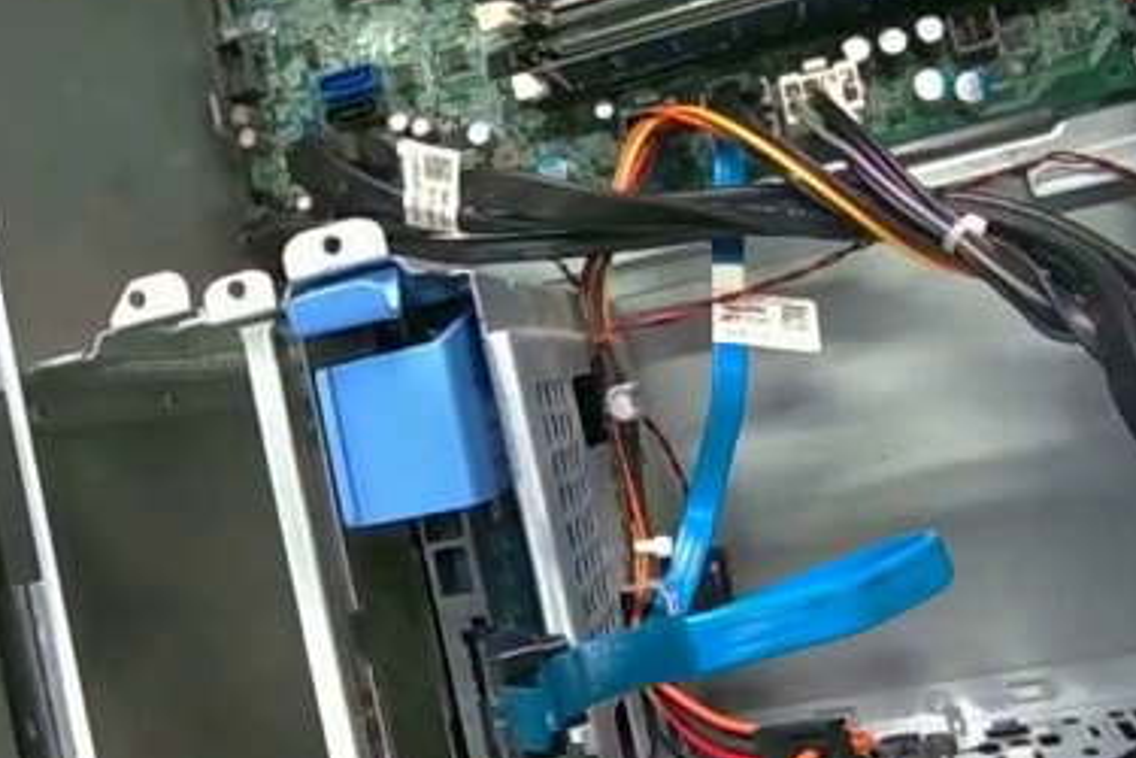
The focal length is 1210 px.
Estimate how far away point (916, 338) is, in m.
0.324
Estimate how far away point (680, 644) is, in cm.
14.9
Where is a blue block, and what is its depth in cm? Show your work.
Location: (413, 441)
Edge pixels: (328, 445), (491, 407)
Size in pixels = √((491 - 328)² + (445 - 407)²) = 167 px
Real size ≈ 2.7 cm
Depth = focal length · real size / size in pixels = 1210 · 2.7 / 167 = 19.6 cm
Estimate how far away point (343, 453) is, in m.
0.193
